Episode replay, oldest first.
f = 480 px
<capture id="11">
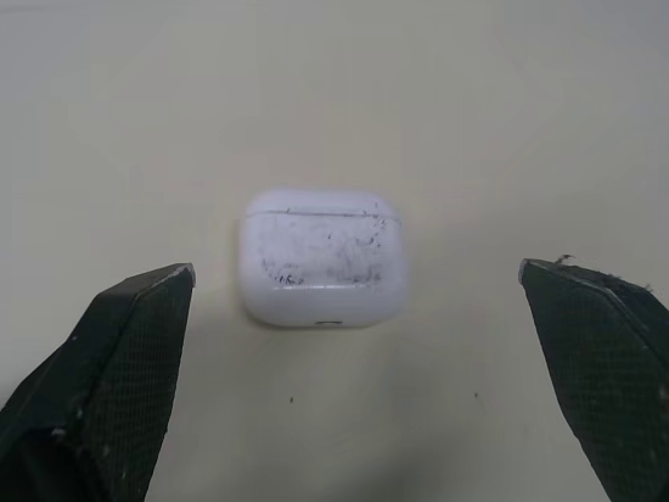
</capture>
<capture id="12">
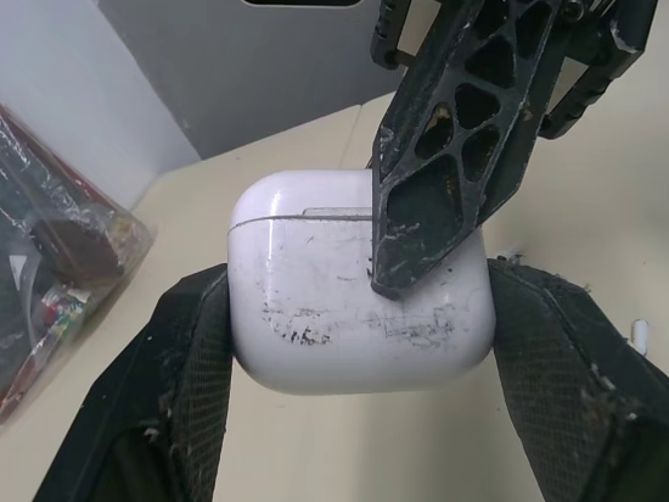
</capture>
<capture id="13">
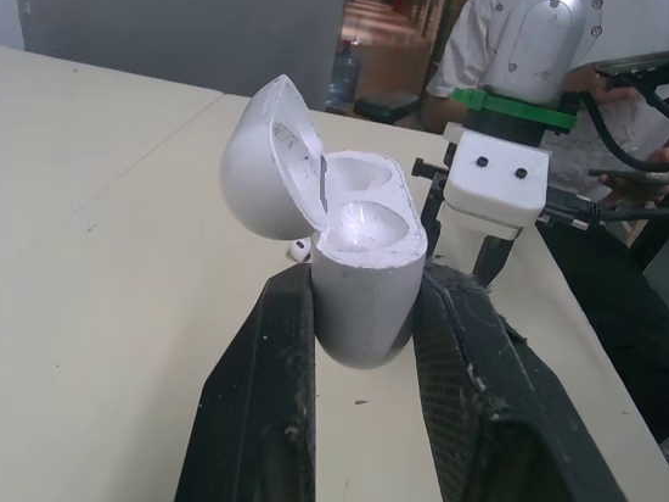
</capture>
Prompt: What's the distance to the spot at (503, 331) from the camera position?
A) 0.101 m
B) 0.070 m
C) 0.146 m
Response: B)

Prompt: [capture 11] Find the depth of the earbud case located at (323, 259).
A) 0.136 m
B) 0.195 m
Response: A)

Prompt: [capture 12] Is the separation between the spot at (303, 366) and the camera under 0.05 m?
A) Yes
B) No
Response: B)

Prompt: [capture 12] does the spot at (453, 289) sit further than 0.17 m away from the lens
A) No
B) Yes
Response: A)

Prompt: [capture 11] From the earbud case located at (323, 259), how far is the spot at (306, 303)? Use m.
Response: 0.013 m

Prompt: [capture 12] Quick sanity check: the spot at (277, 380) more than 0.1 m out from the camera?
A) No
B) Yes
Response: A)

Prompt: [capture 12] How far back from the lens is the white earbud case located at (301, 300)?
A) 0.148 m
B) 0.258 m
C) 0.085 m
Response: C)

